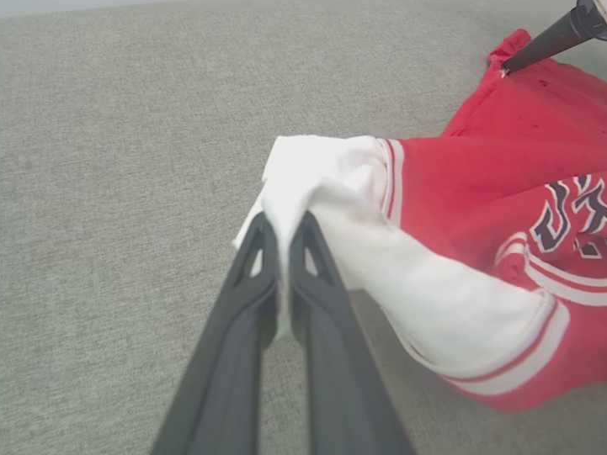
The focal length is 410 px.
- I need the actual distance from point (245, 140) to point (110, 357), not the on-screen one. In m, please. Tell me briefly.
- The direct distance between point (245, 140) and point (110, 357) works out to 0.149 m.
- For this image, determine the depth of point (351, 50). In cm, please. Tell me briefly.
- The range from the camera to point (351, 50) is 34.4 cm.
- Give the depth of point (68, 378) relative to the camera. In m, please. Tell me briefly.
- The camera sees point (68, 378) at a depth of 0.184 m.
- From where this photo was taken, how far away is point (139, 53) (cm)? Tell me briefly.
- Point (139, 53) appears at a camera distance of 31.3 cm.
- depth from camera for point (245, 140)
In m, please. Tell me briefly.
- Point (245, 140) is at a depth of 0.268 m.
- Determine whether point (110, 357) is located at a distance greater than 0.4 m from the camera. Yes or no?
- No.
